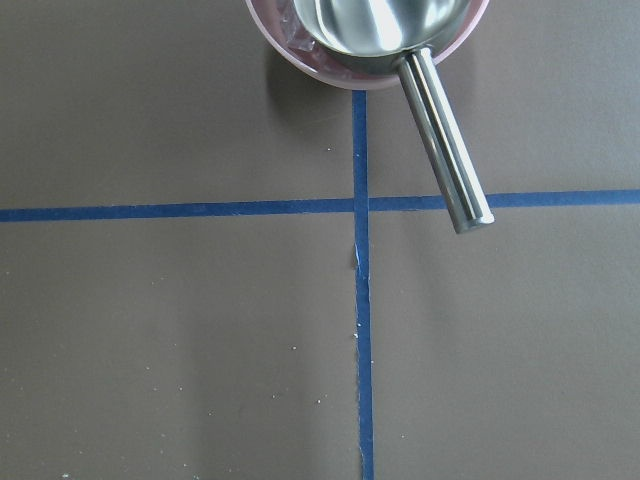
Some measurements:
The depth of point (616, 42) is thirty-two centimetres.
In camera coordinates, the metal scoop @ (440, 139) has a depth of twenty-three centimetres.
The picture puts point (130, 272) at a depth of thirty-five centimetres.
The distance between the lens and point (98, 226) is thirty-five centimetres.
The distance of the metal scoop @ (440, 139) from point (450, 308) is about fifteen centimetres.
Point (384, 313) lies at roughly thirty-four centimetres from the camera.
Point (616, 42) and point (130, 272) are thirty-nine centimetres apart.
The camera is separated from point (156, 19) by thirty-five centimetres.
